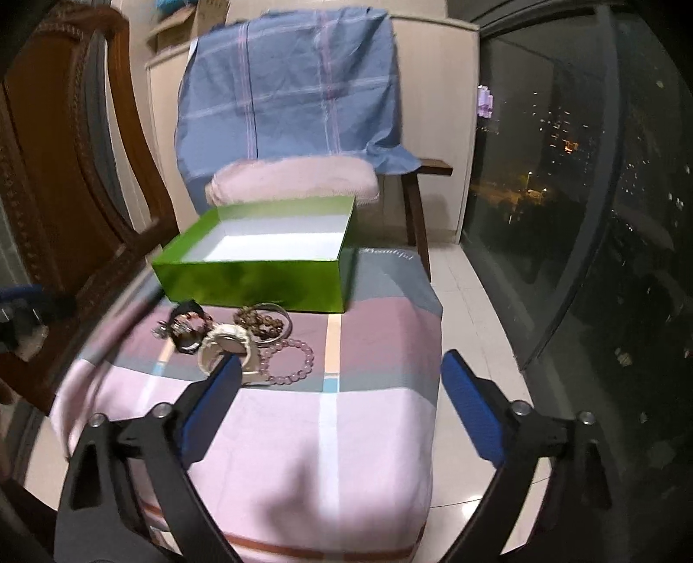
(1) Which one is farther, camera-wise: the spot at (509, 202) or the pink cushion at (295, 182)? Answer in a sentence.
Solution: Measured from the camera, the farther of the spot at (509, 202) and the pink cushion at (295, 182) is the spot at (509, 202).
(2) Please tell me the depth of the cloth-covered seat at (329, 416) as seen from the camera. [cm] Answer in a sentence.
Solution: The photo places the cloth-covered seat at (329, 416) at a depth of 21 centimetres.
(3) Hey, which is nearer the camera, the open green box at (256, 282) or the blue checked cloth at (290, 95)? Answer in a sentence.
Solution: Looking at the open green box at (256, 282) and the blue checked cloth at (290, 95), the camera sits closer to the open green box.
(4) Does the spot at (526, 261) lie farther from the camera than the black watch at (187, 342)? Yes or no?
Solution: Yes
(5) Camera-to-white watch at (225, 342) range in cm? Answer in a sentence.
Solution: As far as I can tell, the white watch at (225, 342) is 25 centimetres from the camera.
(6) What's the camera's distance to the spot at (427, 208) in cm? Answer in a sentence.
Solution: Looking through the camera, the spot at (427, 208) is about 118 centimetres away.
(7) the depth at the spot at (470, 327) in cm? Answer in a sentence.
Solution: The camera is separated from the spot at (470, 327) by 84 centimetres.
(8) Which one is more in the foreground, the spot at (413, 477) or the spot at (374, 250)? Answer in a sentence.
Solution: When the spot at (413, 477) and the spot at (374, 250) are compared by distance to the camera, the closer is the spot at (413, 477).
